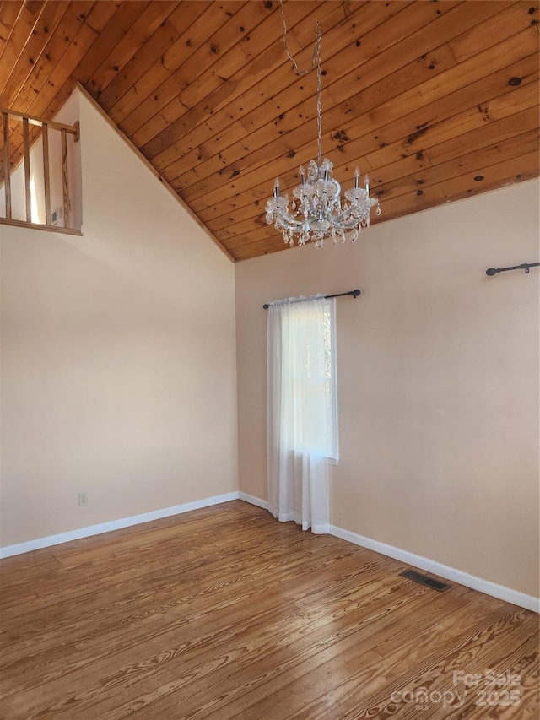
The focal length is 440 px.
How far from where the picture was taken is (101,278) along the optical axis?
392 centimetres

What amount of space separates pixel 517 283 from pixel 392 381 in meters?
1.06

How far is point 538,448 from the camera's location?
2.52m

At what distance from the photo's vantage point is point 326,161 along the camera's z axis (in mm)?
1948

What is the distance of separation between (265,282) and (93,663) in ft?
10.9

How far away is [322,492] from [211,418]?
4.86 ft

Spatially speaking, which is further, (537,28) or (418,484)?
(418,484)

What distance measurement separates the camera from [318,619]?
2.53 meters

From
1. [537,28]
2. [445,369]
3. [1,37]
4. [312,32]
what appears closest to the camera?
[537,28]

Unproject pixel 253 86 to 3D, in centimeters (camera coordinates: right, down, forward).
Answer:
(-11, -178, 286)

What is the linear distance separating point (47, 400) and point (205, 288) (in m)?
1.87

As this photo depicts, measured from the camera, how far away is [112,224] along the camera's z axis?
4000 mm

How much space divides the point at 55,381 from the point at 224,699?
8.79 ft

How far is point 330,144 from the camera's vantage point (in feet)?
9.59

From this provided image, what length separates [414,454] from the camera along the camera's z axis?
10.3ft

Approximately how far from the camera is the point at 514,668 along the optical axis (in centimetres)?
209

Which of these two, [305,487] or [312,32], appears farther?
[305,487]

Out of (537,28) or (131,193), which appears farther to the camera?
(131,193)

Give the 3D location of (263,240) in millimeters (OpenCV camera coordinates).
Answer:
(-61, -1144, 4227)

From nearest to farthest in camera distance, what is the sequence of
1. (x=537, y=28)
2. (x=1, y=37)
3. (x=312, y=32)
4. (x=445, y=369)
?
(x=537, y=28) → (x=312, y=32) → (x=445, y=369) → (x=1, y=37)

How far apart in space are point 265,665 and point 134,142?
418cm

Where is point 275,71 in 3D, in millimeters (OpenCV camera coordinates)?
(33, -1760, 2680)

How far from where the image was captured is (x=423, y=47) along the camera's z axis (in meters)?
2.19
